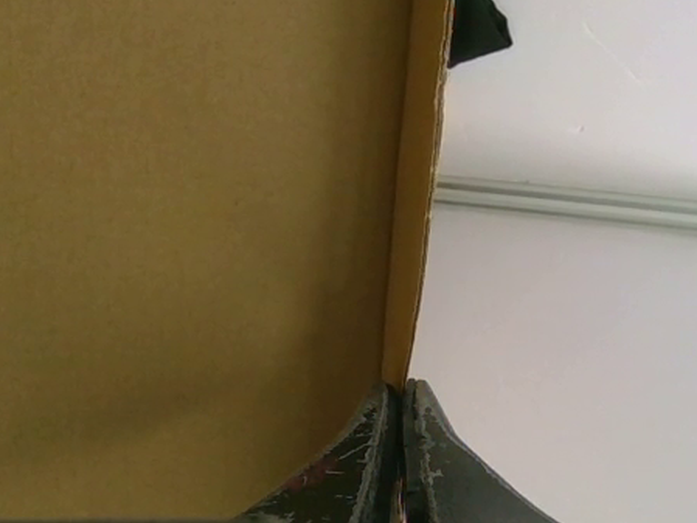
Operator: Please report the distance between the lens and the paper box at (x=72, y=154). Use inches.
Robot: Around 5.8 in.
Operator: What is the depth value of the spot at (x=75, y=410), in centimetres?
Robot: Around 15.5 cm.
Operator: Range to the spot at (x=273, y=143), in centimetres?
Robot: Around 15.0 cm.
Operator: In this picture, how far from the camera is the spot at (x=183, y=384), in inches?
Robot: Around 6.2 in.
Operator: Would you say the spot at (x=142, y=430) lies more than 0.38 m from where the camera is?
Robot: Nope.
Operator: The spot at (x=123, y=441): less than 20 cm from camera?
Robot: Yep.
